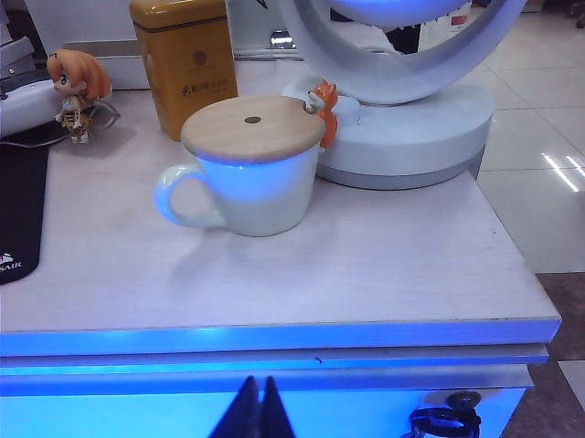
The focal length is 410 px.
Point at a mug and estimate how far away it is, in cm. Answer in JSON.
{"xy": [260, 200], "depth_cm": 29.2}
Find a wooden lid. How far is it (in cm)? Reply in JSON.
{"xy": [259, 128], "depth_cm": 29.1}
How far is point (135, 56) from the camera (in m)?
0.561
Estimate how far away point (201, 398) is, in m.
0.288
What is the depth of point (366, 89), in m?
0.380
